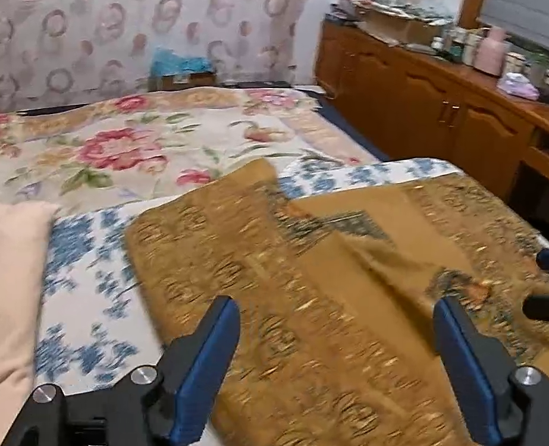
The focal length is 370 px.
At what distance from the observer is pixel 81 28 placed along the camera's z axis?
1467mm

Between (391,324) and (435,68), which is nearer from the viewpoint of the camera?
(391,324)

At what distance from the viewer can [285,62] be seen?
2.013m

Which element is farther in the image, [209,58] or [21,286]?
[209,58]

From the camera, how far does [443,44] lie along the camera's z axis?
150.8cm

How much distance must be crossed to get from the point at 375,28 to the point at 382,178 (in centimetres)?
155.8

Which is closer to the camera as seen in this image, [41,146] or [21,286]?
[21,286]

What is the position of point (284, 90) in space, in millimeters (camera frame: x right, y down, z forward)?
(28, -542, 1446)

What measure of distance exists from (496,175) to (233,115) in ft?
3.223

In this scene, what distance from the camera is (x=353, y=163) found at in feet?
3.313

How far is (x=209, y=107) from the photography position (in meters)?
1.224

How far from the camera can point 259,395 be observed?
0.633ft

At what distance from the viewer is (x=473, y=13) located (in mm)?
1483

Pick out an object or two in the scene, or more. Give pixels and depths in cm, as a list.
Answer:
- brown patterned cloth (345,320): 24.0 cm
- wooden cabinet (435,112): 140.7 cm
- blue-flowered sheet (78,278): 26.7 cm

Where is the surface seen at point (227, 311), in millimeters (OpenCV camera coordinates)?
(-15, 26, 109)

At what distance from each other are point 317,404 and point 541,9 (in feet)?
6.143

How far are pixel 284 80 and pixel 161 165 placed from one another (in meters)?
1.390

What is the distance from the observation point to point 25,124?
1.009 meters
